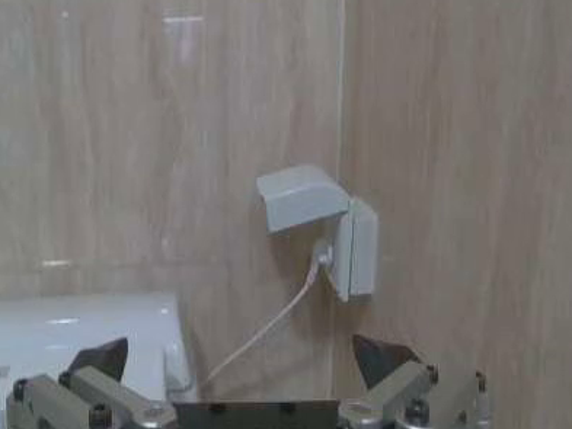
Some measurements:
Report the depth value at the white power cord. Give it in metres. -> 0.680 meters
